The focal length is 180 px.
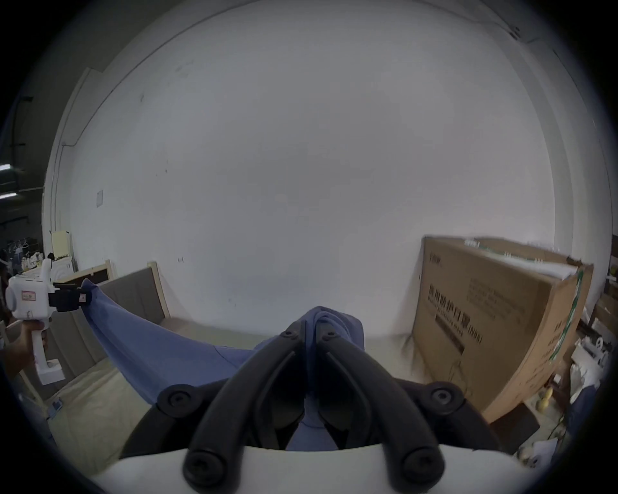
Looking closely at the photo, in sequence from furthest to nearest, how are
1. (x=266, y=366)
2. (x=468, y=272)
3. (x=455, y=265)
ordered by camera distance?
(x=455, y=265) > (x=468, y=272) > (x=266, y=366)

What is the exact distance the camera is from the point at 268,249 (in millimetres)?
803

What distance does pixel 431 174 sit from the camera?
0.64 m

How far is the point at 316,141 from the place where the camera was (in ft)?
2.26

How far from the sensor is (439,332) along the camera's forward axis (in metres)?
0.51

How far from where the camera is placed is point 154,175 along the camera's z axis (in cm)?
83.0

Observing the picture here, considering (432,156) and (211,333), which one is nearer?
(432,156)

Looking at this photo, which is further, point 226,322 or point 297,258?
point 226,322

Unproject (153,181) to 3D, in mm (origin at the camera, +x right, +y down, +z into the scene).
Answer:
(-987, -420, 838)

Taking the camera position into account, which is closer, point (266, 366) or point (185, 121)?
point (266, 366)

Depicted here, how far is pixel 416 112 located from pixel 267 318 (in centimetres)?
122.9

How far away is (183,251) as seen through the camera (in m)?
0.88

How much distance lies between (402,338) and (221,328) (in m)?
0.97

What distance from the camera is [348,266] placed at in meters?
0.77

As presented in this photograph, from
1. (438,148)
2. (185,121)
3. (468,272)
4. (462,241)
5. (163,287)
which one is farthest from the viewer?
(163,287)

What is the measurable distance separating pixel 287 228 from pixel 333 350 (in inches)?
28.23

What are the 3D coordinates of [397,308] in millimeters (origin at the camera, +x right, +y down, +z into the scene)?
(418, 291, 770)

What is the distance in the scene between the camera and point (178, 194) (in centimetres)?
82.5

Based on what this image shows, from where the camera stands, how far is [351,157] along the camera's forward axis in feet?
2.24

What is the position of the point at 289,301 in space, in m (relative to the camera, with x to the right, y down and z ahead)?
(-0.092, 0.255, 0.834)

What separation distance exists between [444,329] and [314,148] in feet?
2.81

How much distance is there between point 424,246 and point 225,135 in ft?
3.51

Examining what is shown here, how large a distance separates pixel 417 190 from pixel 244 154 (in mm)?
782
